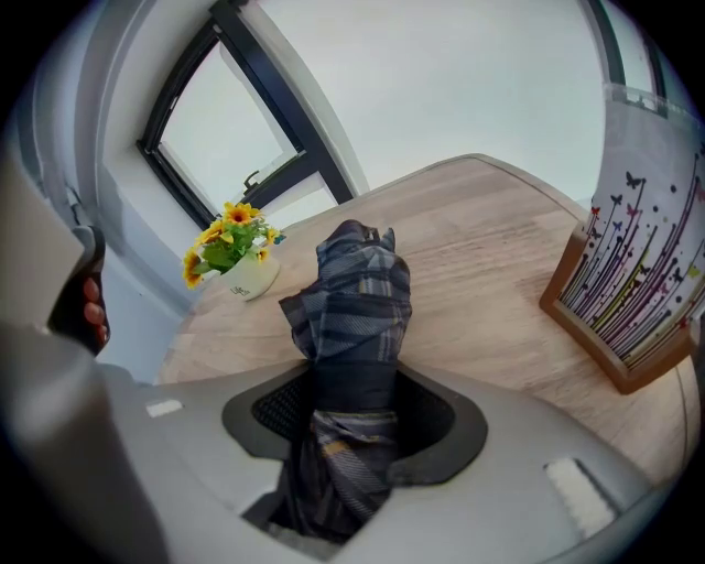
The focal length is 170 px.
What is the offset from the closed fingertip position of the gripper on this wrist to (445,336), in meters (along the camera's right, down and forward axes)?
(0.075, -0.010, 0.006)

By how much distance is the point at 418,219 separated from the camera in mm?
227

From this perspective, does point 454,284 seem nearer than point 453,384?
No

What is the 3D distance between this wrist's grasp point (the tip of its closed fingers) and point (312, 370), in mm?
24

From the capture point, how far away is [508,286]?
0.352 ft

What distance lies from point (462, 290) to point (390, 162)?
697 mm

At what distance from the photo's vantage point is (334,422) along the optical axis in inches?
2.89

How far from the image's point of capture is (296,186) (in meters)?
0.70

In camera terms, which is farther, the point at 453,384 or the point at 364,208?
the point at 364,208

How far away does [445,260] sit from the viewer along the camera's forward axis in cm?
15.7

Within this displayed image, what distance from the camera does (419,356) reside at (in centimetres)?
11.3

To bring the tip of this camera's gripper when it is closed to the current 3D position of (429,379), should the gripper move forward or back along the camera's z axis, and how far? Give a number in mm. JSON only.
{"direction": "back", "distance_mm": 35}

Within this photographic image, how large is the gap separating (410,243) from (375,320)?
144 mm

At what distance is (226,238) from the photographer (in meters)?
0.23

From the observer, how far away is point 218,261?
0.814 feet

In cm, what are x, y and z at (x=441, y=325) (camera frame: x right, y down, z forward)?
(6.8, 3.6, 12.0)

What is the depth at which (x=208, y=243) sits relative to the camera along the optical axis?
222 millimetres

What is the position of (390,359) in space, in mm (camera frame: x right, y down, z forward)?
(20, 45, 86)

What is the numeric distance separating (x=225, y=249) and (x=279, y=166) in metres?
0.66

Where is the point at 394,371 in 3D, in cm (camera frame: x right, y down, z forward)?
(2.3, 5.3, 8.7)

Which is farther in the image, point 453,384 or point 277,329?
point 277,329

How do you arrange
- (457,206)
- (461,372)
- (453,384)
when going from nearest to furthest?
1. (453,384)
2. (461,372)
3. (457,206)

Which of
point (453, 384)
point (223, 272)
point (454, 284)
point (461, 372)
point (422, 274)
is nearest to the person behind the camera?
point (453, 384)

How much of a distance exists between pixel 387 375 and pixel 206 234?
353mm

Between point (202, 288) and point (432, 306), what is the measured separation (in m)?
1.12

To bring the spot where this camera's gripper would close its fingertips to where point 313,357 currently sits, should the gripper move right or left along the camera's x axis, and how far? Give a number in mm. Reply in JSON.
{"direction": "left", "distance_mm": 18}

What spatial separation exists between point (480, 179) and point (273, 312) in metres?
0.42
